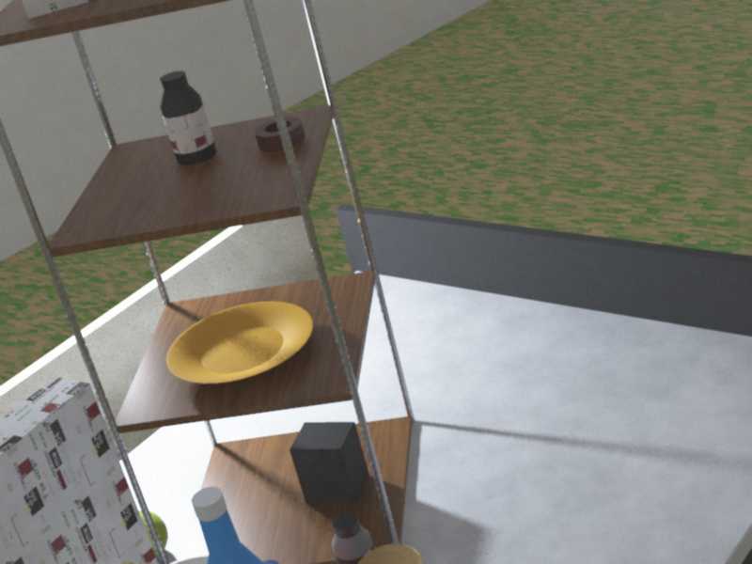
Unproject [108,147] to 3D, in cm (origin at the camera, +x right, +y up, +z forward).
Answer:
(-101.2, 51.0, 490.2)

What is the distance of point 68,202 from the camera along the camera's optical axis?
4.831m

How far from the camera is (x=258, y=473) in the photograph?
1.739m

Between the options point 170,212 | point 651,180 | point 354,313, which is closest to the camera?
point 170,212

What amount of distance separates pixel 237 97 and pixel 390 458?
3744 mm

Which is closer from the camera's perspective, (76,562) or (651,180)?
(76,562)

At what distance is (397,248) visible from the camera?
213.2 cm

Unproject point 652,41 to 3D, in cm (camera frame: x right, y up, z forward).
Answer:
(111.1, 96.3, 519.6)

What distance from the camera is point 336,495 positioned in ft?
5.363

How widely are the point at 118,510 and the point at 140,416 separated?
11.6cm

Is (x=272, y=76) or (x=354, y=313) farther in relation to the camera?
(x=354, y=313)

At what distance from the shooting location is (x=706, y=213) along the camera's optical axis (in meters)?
3.827

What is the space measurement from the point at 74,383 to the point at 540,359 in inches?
27.53

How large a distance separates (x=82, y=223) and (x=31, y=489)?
0.956ft

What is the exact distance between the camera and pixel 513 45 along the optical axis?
5528mm

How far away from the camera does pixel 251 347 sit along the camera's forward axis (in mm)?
1558

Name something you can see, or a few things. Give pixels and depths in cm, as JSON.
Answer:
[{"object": "plate", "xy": [239, 342], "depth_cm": 157.5}]

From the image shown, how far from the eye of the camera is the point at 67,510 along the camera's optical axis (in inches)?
56.46
